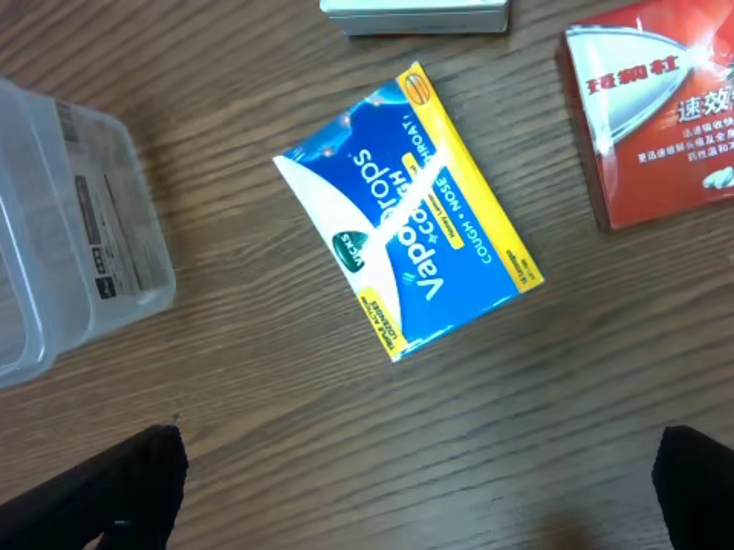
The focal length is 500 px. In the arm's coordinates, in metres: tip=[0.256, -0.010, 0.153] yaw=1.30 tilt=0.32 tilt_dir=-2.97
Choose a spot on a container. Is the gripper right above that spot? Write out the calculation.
Container: at (52, 268)
Spot straight below the gripper: (456, 308)
Gap right in the image ≈ -0.154 m
Gap up in the image ≈ 0.023 m
Image right, in the arm's axes = (cos(yaw), sin(yaw)) = (cos(1.30), sin(1.30)) = (0.267, 0.964)
Image up, in the arm's axes = (-sin(yaw), cos(yaw)) = (-0.964, 0.267)
Move = gap right × image right + gap up × image up = -0.154 × (0.267, 0.964) + 0.023 × (-0.964, 0.267) = (-0.063, -0.142) m
Goal = tip + move = (0.256, -0.010) + (-0.063, -0.142) = (0.193, -0.152) m
Length of the move = √((-0.063)² + (-0.142)²) = 0.155 m
Lined up (within 0.02 m)? 0.155 ≥ 0.02, so no
